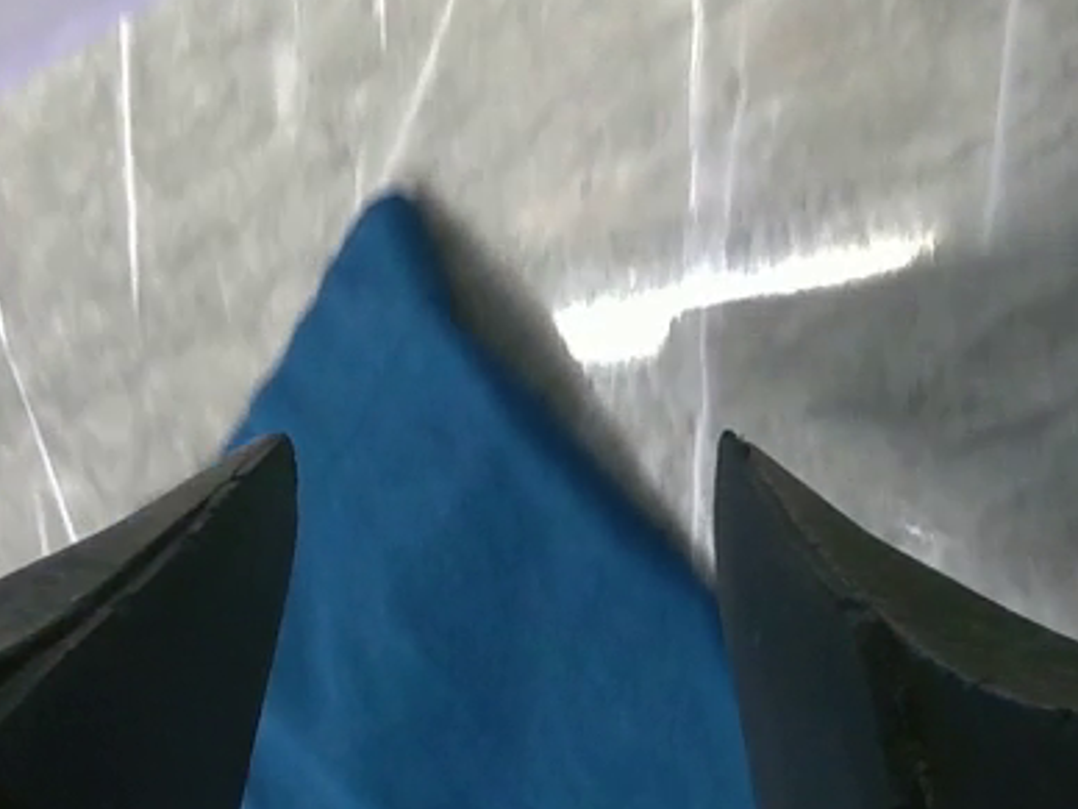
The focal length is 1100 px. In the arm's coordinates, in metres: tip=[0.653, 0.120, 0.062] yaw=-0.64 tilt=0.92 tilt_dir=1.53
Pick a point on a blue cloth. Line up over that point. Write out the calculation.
Blue cloth: at (501, 790)
Where the gripper would land: (646, 413)
Error right in the picture ≈ -0.029 m
Error up in the picture ≈ -0.078 m
Picture right, in the arm's axes = (cos(yaw), sin(yaw)) = (cos(-0.64), sin(-0.64)) = (0.802, -0.597)
Picture up, in the arm's axes = (-sin(yaw), cos(yaw)) = (0.597, 0.802)
Move = error right * picture right + error up * picture up = -0.029 * (0.802, -0.597) + (-0.078) * (0.597, 0.802) = (-0.070, -0.045) m
Target = tip + move = (0.653, 0.120) + (-0.070, -0.045) = (0.583, 0.075) m
Length of the move = sqrt((-0.070)^2 + (-0.045)^2) = 0.083 m
Lined up before the move (within 0.02 m)? 0.083 >= 0.02, so no
